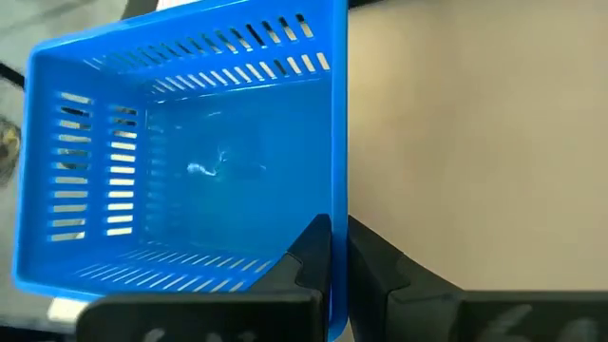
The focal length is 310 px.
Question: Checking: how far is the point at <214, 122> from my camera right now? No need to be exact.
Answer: That's 20 centimeters.

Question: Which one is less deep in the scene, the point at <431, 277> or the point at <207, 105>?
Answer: It's the point at <431, 277>.

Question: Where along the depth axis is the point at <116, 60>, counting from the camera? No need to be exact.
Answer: 18 centimeters from the camera.

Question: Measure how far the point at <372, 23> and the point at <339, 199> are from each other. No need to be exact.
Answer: That's roughly 25 centimeters.

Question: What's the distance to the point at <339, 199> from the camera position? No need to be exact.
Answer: It's about 9 centimeters away.

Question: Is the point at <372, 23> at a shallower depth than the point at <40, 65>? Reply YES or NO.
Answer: NO.

